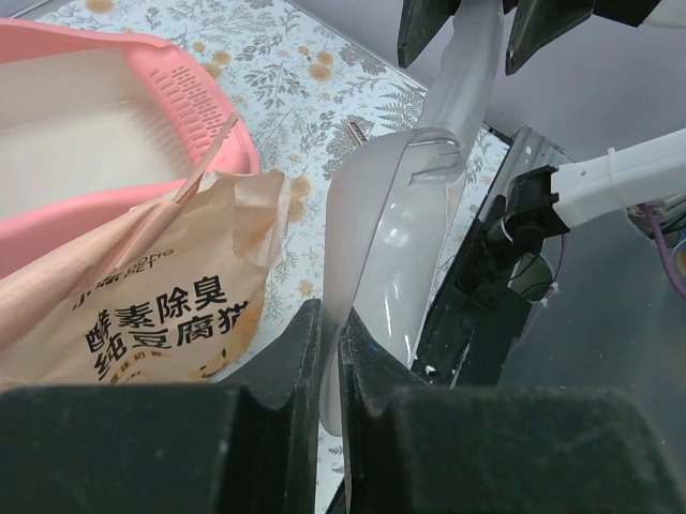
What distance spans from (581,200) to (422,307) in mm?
412

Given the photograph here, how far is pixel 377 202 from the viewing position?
0.474 feet

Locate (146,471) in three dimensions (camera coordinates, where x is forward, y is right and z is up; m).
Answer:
(0.030, -0.013, -0.015)

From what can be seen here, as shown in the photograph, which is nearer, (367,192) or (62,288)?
(367,192)

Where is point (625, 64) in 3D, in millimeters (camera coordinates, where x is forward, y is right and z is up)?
(635, 445, 300)

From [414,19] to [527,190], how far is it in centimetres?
37.0

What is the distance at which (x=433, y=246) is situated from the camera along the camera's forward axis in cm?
15.9

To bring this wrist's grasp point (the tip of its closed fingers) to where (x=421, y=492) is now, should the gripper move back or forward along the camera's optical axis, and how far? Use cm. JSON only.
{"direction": "back", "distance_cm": 11.7}

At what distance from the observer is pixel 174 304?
0.946 feet

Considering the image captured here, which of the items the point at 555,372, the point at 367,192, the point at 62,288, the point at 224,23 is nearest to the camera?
the point at 367,192

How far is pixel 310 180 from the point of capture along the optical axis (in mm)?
608

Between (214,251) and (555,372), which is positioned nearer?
(214,251)

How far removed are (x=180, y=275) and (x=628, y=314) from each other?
2.240ft

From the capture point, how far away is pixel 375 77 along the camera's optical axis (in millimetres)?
741

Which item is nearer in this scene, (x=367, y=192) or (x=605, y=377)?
(x=367, y=192)

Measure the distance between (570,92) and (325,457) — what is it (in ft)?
2.259

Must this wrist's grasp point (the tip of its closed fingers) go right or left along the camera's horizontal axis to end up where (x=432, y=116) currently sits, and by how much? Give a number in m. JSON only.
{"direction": "right", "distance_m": 0.041}

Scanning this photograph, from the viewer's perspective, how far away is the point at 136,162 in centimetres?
54.7

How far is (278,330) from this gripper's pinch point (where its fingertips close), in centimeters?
36.5

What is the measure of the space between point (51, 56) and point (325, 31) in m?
0.455

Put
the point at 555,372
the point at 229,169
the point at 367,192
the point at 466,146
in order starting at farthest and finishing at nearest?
the point at 555,372 > the point at 229,169 > the point at 466,146 > the point at 367,192

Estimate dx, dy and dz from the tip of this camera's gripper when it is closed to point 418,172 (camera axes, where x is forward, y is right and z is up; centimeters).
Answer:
(0.6, 3.2, 5.0)

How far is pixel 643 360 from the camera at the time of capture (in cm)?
62.4

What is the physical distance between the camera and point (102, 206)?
0.367 metres

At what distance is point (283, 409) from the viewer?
61 mm

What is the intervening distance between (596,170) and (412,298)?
0.428 metres

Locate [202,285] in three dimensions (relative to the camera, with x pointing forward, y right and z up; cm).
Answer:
(29.8, -9.4, -1.7)
